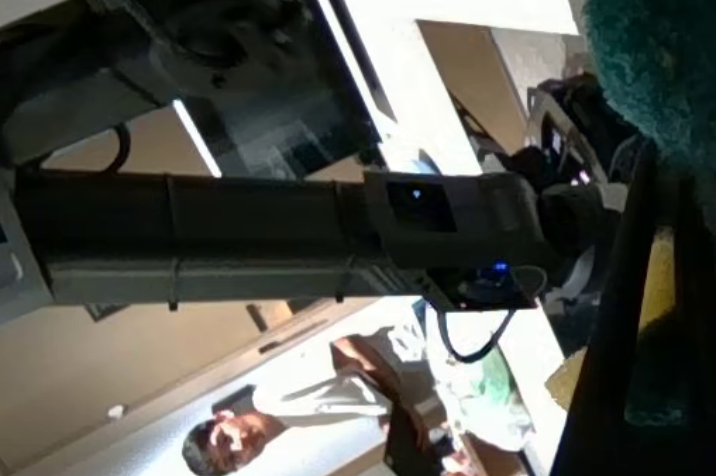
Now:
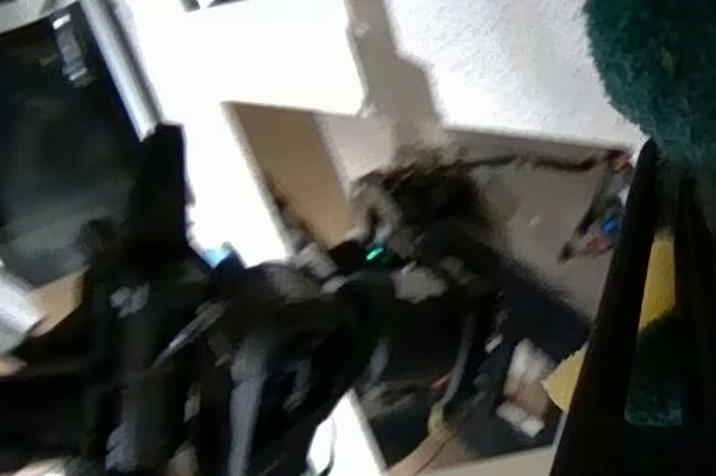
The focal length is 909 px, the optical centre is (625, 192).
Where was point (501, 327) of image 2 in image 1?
hidden
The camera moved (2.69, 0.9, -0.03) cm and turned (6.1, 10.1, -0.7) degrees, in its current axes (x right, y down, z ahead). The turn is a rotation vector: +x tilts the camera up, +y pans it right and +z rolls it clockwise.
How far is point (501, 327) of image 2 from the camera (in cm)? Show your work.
In image 1: hidden, so can't triangulate
Depth ≈ 69.6 cm
